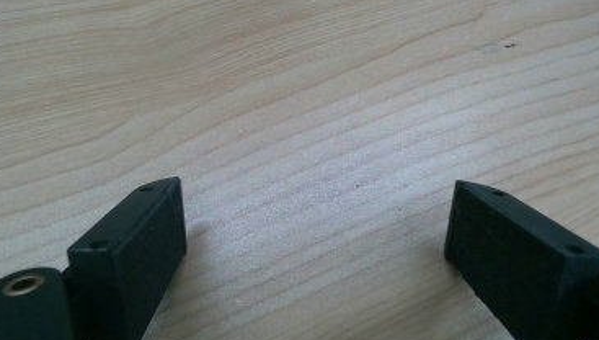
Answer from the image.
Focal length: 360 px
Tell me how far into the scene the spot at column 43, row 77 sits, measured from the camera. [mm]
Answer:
approx. 134 mm
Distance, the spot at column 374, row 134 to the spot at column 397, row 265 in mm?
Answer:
approx. 47 mm
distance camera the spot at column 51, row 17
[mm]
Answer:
approx. 150 mm
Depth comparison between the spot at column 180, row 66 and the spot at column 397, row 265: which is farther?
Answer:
the spot at column 180, row 66
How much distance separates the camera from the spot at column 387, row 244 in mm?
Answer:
approx. 113 mm
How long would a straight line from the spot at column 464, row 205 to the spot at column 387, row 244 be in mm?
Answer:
approx. 31 mm
